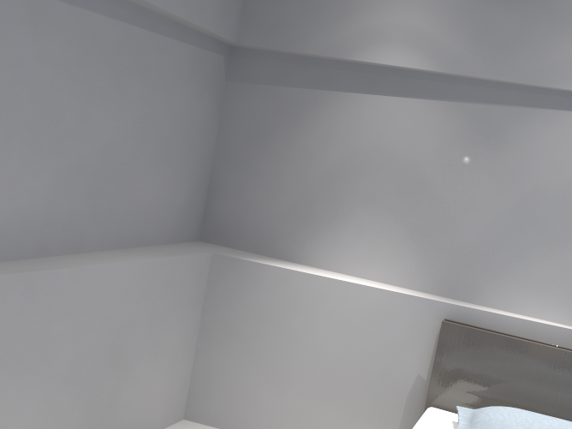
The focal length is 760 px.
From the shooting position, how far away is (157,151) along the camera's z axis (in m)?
3.71

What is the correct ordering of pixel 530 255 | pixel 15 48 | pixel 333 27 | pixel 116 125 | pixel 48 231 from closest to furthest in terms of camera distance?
pixel 15 48 < pixel 48 231 < pixel 116 125 < pixel 530 255 < pixel 333 27

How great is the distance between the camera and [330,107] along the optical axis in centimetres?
400

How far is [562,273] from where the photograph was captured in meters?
3.58

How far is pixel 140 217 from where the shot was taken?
145 inches

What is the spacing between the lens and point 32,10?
9.05 feet

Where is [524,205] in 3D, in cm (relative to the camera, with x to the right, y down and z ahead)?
(116, -4, 364)

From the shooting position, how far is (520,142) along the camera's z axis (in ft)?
12.0

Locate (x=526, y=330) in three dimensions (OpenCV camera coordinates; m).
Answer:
(1.14, 0.55, 3.56)

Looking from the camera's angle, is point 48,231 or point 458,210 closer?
point 48,231

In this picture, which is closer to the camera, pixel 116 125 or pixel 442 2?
pixel 116 125

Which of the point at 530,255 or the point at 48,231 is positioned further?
the point at 530,255

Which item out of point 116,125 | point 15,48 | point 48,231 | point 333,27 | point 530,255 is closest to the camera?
point 15,48

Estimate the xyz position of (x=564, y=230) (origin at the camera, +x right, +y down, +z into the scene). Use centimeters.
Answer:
(133, 8, 358)

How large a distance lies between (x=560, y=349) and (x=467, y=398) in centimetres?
48

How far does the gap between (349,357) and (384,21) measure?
1.69 meters

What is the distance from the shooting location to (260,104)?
4.15 metres

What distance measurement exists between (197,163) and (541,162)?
1.78m

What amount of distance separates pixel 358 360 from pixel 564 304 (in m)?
1.04

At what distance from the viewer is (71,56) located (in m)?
3.00

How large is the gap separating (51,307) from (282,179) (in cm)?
156

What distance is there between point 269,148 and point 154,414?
149 cm

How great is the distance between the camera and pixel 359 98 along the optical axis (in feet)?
12.9
